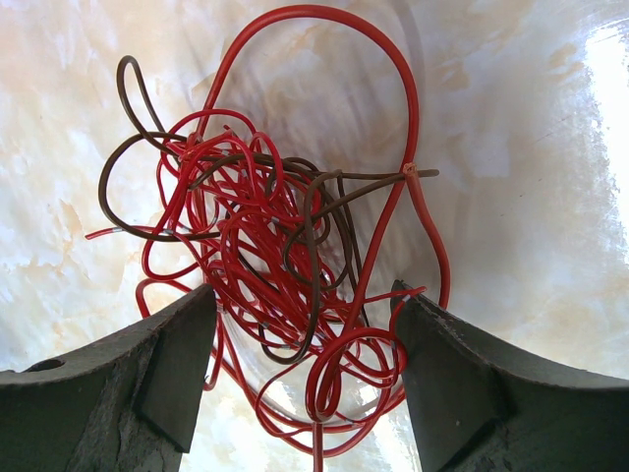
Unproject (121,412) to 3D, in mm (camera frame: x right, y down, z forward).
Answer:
(-36, 33, 72)

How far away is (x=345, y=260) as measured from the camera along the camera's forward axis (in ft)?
0.489

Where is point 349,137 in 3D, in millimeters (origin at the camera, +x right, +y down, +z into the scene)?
(12, -36, 135)

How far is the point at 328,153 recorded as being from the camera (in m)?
0.141

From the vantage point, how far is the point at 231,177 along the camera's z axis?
0.151m

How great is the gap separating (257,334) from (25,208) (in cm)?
17.6

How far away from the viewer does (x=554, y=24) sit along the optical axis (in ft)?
0.328

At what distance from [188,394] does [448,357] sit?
0.074 m

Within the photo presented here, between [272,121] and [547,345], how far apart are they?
128 millimetres

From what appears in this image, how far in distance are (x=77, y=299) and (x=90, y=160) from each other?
0.109 meters

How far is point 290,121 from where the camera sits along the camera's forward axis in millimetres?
142

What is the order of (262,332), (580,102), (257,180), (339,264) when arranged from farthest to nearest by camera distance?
(262,332), (339,264), (257,180), (580,102)

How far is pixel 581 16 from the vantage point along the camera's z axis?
9.7 cm

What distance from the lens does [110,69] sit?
0.168 metres

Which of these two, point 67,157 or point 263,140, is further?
point 67,157

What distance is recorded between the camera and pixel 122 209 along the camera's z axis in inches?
7.93

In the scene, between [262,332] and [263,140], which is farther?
[262,332]

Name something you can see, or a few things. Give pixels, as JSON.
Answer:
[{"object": "cables", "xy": [285, 226]}]
